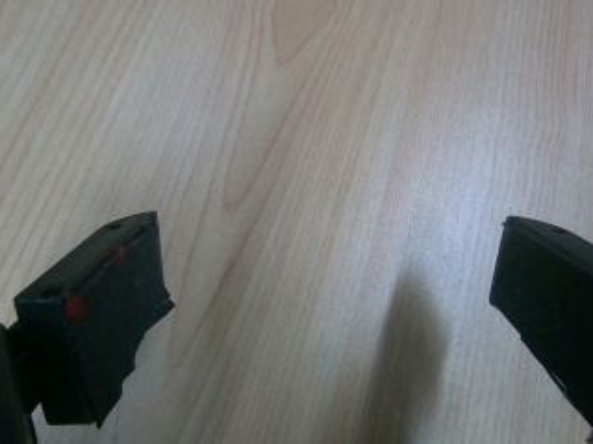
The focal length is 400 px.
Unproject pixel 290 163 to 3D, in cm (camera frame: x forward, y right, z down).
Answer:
(13.6, -0.2, -2.0)

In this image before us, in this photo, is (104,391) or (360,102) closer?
(104,391)

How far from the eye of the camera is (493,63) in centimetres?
15.0

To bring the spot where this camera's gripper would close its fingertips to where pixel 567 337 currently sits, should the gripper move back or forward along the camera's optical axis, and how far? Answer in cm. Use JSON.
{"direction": "back", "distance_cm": 4.2}

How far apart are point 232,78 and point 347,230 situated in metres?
0.070

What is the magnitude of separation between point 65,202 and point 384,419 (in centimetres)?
11.9

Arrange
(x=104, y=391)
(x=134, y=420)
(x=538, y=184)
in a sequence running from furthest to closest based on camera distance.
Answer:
(x=538, y=184), (x=134, y=420), (x=104, y=391)

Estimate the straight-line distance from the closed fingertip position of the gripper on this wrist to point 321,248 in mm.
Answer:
14

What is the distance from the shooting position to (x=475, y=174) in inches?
5.38

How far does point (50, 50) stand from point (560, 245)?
0.568 ft

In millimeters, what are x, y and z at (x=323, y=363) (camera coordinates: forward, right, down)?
(117, 8, 41)

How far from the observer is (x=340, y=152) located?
5.43 inches

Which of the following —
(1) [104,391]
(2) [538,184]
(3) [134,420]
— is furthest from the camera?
(2) [538,184]

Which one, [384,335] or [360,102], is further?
[360,102]

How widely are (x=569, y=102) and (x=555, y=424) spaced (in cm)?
10.9

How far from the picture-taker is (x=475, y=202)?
13.4cm

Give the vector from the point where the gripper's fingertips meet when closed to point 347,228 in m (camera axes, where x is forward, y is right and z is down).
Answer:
(0.016, 0.008, -0.006)

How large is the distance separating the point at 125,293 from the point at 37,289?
0.054ft

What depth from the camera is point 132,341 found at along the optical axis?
8.0 cm

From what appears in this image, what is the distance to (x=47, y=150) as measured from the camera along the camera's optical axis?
0.136 metres

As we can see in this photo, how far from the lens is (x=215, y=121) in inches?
5.54

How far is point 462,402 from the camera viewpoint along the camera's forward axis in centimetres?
11.5

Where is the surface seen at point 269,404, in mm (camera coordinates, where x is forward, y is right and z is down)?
(114, -8, 52)

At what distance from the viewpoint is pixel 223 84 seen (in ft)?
0.477

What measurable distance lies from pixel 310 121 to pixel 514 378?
10.3 centimetres

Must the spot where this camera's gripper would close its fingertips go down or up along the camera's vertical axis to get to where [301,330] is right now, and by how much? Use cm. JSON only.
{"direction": "down", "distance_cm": 2.5}

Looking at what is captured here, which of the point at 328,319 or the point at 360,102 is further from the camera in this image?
the point at 360,102
